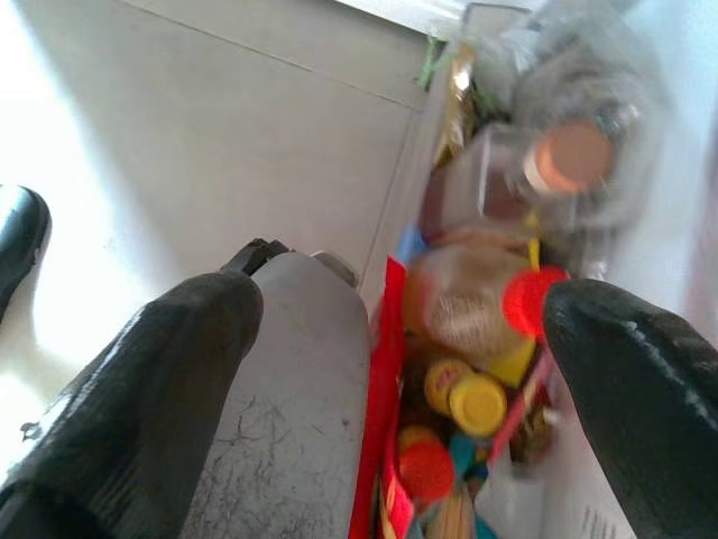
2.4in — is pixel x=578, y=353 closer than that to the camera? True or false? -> False
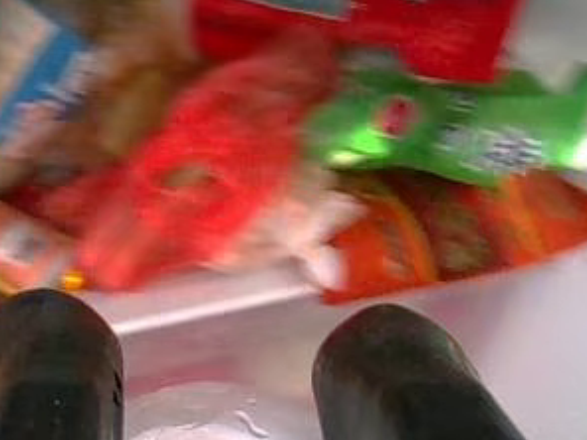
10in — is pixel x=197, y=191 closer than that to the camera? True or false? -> False
